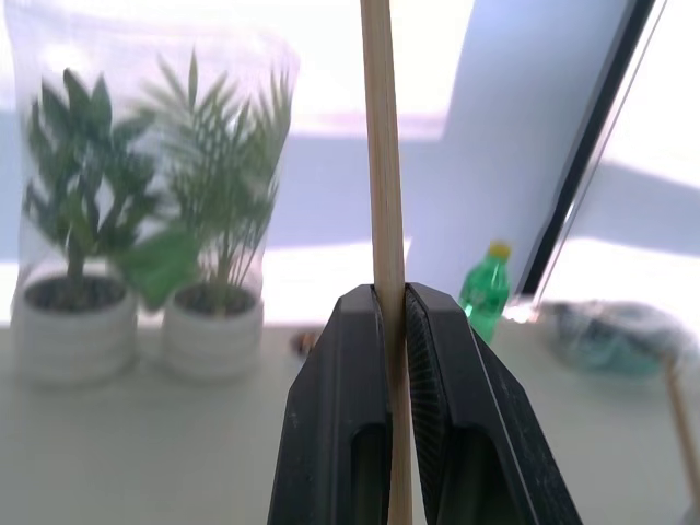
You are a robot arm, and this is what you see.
* **camera depth of point x=177, y=226:** 0.434m.
* **camera range to point x=486, y=393:** 0.064m.
* **farther one between point x=580, y=341 and point x=465, y=25:** Point x=465, y=25.
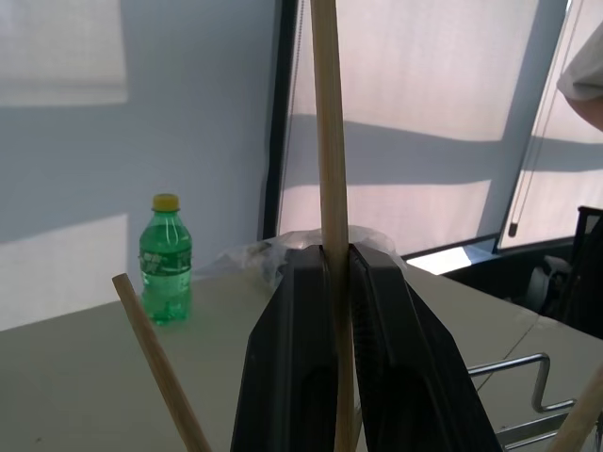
* **camera depth of point x=557, y=268:** 1.132m.
* **camera range to point x=24, y=57:** 0.521m.
* **farther one between point x=258, y=228 and point x=55, y=269:** Point x=258, y=228.
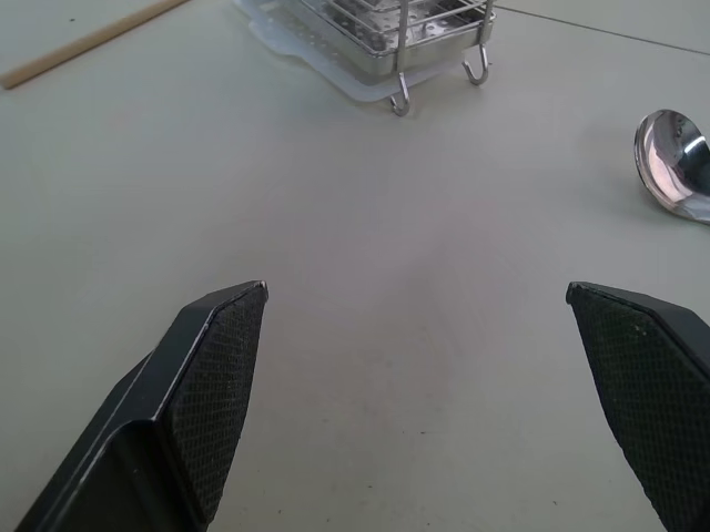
* **camera depth of point x=220, y=344:** 0.074m.
* **camera range to point x=432, y=51:** 0.240m.
* **farther one between point x=231, y=324 and point x=359, y=426:** Point x=359, y=426.
